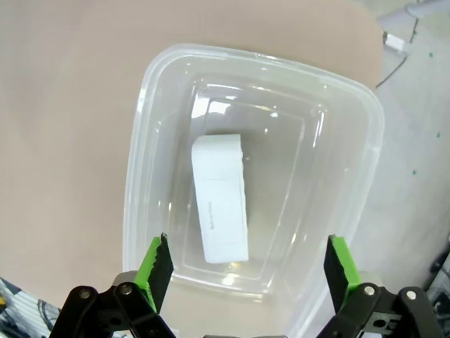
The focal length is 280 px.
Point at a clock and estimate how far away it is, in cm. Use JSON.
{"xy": [220, 198], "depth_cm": 27.4}
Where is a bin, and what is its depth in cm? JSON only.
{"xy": [255, 57], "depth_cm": 20.5}
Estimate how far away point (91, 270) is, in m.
0.391
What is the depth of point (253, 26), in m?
0.292
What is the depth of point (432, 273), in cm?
138.9
